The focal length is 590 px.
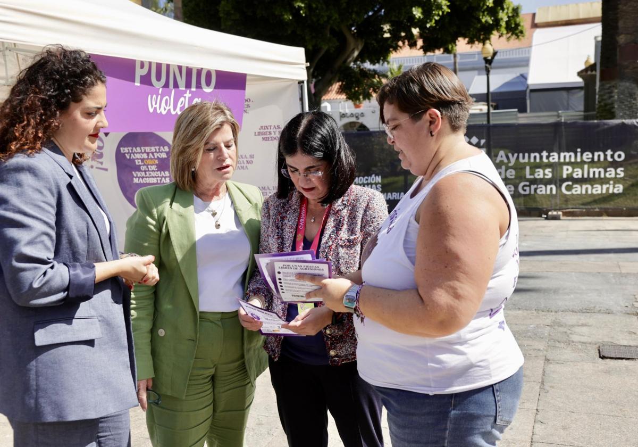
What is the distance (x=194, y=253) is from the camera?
8.06ft

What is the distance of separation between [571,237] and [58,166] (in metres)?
9.69

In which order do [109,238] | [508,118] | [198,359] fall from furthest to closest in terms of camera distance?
[508,118]
[198,359]
[109,238]

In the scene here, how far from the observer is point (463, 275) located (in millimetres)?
1499

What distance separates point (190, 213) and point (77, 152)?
1.92ft

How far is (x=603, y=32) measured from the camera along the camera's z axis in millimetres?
13680

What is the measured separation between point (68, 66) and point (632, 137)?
450 inches

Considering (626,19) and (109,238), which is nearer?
(109,238)

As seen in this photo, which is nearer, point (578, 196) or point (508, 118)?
point (578, 196)

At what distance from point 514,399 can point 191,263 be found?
1359 mm

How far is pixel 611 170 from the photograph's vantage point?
11172 millimetres

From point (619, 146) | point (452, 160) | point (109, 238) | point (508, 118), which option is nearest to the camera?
point (452, 160)

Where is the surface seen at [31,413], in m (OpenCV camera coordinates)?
(-0.88, 0.58, 1.81)

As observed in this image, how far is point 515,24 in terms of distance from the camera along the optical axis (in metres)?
18.0

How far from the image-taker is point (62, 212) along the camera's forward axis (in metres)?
1.85

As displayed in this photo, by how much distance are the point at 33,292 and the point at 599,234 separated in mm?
10149

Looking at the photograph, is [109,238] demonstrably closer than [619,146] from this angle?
Yes

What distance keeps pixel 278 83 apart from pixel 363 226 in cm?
323

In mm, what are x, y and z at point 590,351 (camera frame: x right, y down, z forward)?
(2273, 1071, 4941)

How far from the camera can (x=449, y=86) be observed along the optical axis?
1.68 metres

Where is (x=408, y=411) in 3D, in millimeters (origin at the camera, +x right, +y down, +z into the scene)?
(264, 557, 1752)

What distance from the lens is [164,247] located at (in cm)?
246

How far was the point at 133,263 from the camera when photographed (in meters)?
2.00
